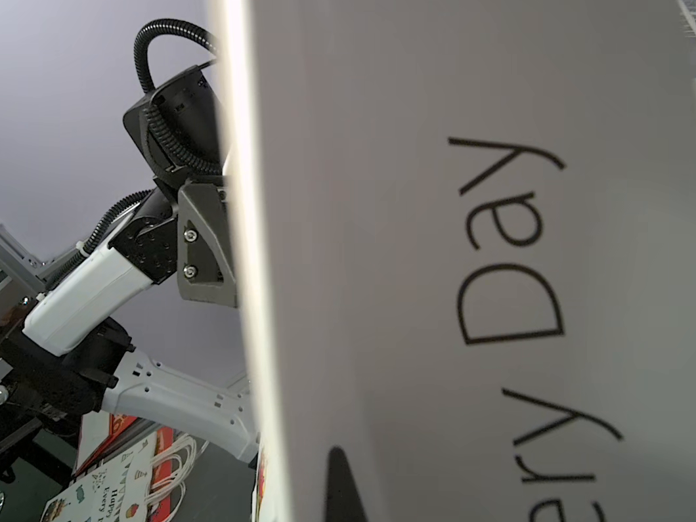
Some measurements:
### depth from camera for point (98, 157)
[millimeters] Leave out the unit.
668

### whether point (238, 406) is farther from the viewer than point (291, 329)
yes

### depth of point (111, 400)
[millimeters] Leave out the unit.
481

